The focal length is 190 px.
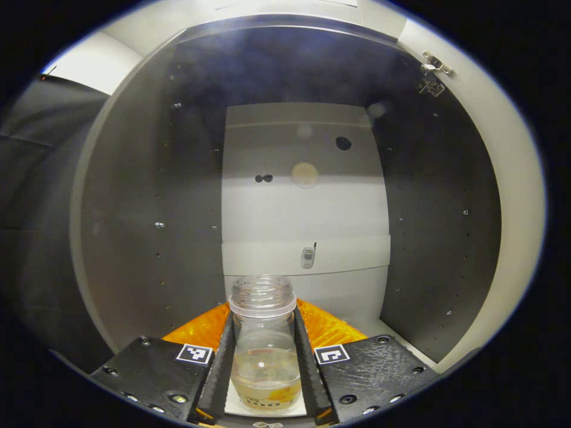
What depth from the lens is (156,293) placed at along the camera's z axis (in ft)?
0.42

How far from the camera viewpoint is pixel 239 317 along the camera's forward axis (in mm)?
90

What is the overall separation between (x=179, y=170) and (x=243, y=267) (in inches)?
8.74

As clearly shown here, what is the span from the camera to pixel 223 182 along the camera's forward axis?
0.34m

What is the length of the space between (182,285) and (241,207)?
19.6cm

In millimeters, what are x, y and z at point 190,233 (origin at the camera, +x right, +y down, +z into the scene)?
(-118, 27, 213)

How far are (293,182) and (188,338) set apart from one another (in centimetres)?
31.7

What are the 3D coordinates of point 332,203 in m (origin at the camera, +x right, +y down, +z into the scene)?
(0.088, -0.022, 0.340)

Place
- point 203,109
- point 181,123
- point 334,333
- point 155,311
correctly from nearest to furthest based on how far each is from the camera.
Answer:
point 334,333 < point 155,311 < point 181,123 < point 203,109

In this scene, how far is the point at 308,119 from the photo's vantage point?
366 millimetres

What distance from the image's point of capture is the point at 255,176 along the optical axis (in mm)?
347

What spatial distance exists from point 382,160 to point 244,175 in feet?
0.94

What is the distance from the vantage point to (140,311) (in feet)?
0.32

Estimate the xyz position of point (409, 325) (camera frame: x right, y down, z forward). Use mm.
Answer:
(221, 215, 217)

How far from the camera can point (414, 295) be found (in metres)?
0.23

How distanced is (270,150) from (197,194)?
0.614 feet

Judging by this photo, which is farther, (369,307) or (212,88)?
(369,307)

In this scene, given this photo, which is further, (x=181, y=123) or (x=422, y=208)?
(x=422, y=208)

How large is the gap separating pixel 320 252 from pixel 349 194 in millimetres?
134

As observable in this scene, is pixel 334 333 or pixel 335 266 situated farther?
pixel 335 266

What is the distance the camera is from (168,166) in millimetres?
161

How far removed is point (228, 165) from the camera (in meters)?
0.35

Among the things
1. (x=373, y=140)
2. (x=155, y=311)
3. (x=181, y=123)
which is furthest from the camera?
(x=373, y=140)
